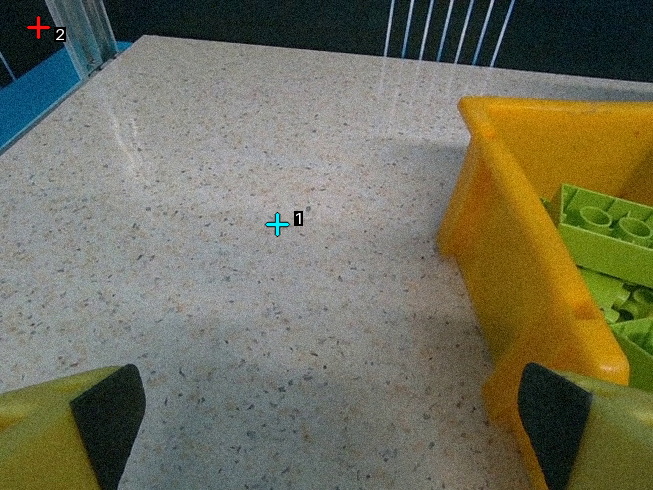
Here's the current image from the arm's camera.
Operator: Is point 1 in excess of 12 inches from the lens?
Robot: no
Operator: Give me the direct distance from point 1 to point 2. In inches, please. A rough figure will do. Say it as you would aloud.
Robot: fourteen inches
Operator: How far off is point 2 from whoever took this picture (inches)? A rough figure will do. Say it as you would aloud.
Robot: fifteen inches
